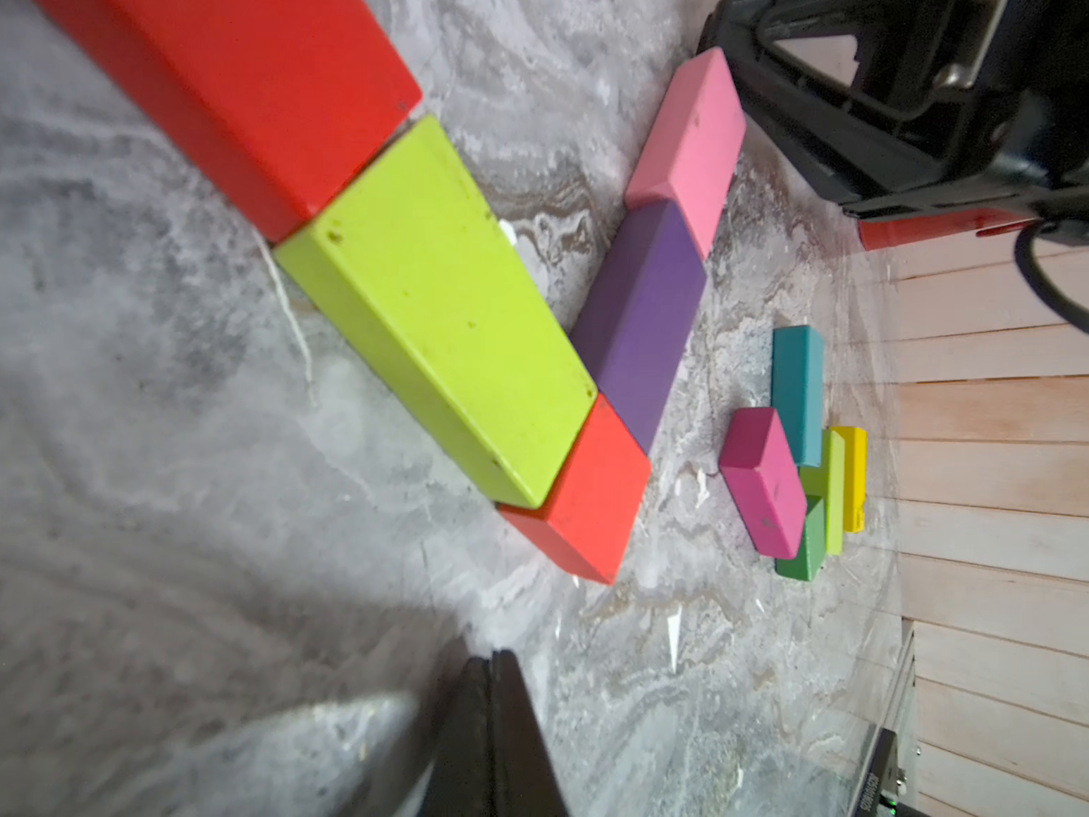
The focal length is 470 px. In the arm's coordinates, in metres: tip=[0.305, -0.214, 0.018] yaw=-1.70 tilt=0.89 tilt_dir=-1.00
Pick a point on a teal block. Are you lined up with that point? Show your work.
Teal block: at (796, 342)
Spot straight below the gripper: (478, 665)
Offset right in the picture: about 0.183 m
Offset up in the picture: about 0.083 m
Picture right, in the arm's axes = (cos(yaw), sin(yaw)) = (cos(-1.70), sin(-1.70)) = (-0.129, -0.992)
Picture up, in the arm's axes = (-sin(yaw), cos(yaw)) = (0.992, -0.129)
Move = offset right * picture right + offset up * picture up = 0.183 * (-0.129, -0.992) + 0.083 * (0.992, -0.129) = (0.059, -0.192) m
Goal = tip + move = (0.305, -0.214) + (0.059, -0.192) = (0.364, -0.406) m
Distance to move = sqrt(0.059^2 + (-0.192)^2) = 0.201 m
Lined up (within 0.02 m)? 0.201 >= 0.02, so no
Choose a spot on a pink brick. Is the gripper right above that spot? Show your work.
Pink brick: at (693, 145)
Spot straight below the gripper: (478, 665)
Offset right in the picture: about 0.064 m
Offset up in the picture: about 0.121 m
Picture right, in the arm's axes = (cos(yaw), sin(yaw)) = (cos(-1.70), sin(-1.70)) = (-0.129, -0.992)
Picture up, in the arm's axes = (-sin(yaw), cos(yaw)) = (0.992, -0.129)
Move = offset right * picture right + offset up * picture up = 0.064 * (-0.129, -0.992) + 0.121 * (0.992, -0.129) = (0.112, -0.079) m
Goal = tip + move = (0.305, -0.214) + (0.112, -0.079) = (0.417, -0.293) m
Distance to move = sqrt(0.112^2 + (-0.079)^2) = 0.137 m
Lined up (within 0.02 m)? 0.137 >= 0.02, so no
